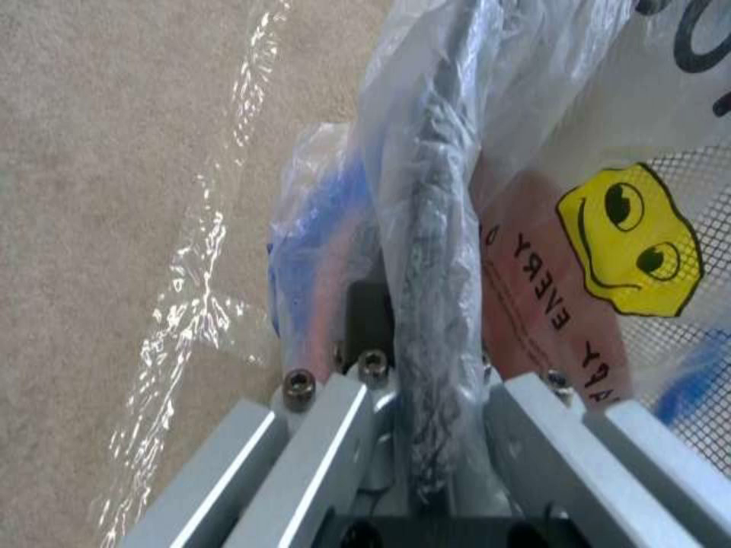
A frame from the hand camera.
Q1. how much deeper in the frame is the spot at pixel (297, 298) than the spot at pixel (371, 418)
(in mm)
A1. 68 millimeters.

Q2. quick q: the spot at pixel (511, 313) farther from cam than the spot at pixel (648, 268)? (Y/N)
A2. Y.

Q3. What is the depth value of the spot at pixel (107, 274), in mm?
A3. 352 millimeters.

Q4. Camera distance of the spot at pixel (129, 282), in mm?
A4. 356 millimeters.

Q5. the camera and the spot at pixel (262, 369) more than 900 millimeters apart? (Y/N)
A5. N.

